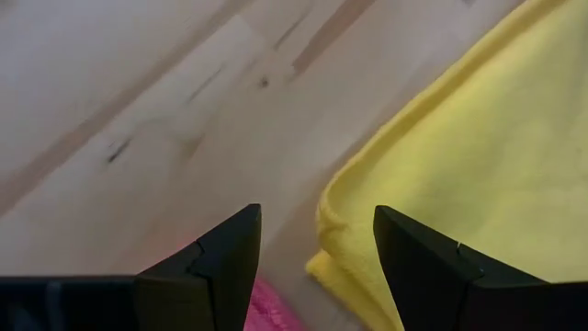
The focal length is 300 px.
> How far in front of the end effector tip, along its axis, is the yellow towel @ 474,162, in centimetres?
5.5
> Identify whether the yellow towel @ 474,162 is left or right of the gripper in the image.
right
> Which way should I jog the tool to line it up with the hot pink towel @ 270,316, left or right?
left
